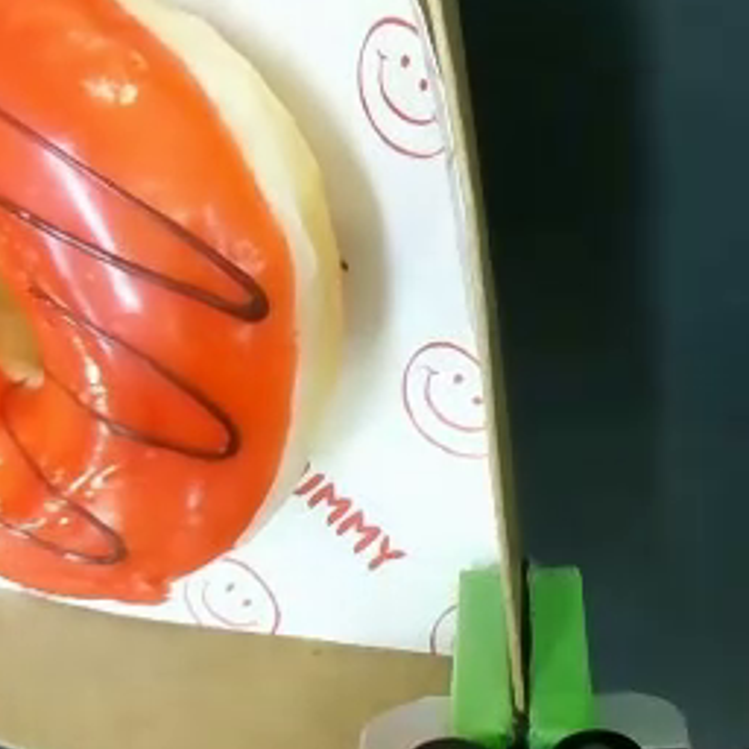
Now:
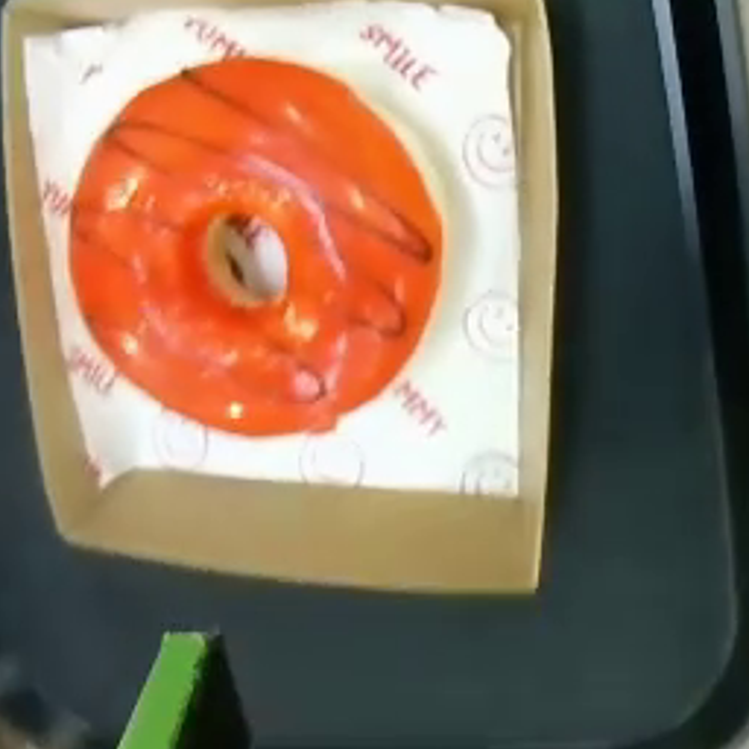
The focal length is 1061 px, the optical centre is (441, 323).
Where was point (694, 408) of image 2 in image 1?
out of view
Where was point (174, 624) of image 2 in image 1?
hidden
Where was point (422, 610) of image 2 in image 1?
hidden
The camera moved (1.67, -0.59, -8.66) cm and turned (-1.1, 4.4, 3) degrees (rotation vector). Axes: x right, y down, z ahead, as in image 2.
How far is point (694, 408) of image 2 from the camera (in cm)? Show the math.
Match in image 1: out of view, so can't triangulate
Estimated depth ≈ 26.4 cm
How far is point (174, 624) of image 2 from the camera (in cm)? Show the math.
Match in image 1: hidden, so can't triangulate
Estimated depth ≈ 31.7 cm
